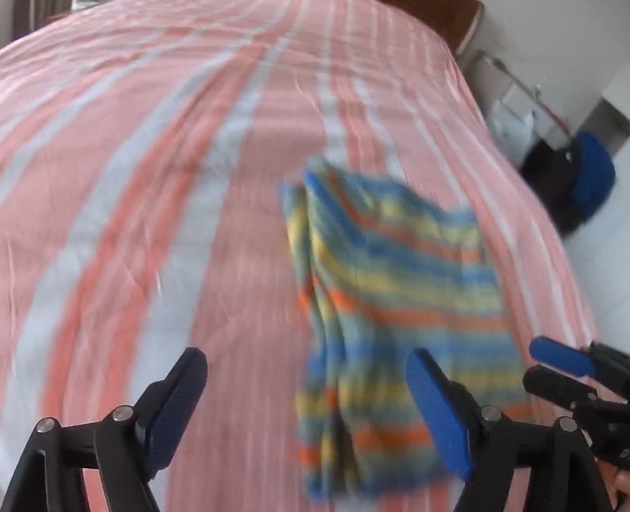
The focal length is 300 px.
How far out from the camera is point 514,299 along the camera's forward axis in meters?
0.287

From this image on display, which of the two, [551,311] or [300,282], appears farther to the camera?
[551,311]

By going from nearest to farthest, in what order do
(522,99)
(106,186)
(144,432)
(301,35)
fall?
1. (144,432)
2. (106,186)
3. (301,35)
4. (522,99)

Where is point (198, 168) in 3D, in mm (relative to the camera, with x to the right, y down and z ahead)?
(-94, -73, 224)

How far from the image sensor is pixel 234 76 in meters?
0.362

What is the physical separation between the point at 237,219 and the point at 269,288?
58mm

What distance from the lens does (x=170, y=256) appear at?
17.2cm

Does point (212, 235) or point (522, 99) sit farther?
point (522, 99)

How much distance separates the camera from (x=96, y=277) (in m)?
0.144

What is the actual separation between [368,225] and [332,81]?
0.378m

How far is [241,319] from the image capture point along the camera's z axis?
0.544ft

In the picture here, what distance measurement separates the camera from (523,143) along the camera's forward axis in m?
1.315

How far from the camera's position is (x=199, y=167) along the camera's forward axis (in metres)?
0.225

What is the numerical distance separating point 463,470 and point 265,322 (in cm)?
13.5

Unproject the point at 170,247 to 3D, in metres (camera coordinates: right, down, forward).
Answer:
(-0.092, -0.006, 0.175)

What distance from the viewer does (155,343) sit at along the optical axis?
0.138m

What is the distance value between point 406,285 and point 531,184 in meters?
1.900

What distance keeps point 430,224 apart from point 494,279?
88mm

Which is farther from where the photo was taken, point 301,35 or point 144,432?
point 301,35

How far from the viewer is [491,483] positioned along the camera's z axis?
0.141 ft

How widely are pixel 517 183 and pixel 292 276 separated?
57.3 centimetres

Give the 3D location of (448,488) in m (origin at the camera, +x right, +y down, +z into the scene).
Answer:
(0.090, 0.149, 0.136)

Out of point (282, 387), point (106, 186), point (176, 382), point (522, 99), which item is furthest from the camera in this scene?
point (522, 99)
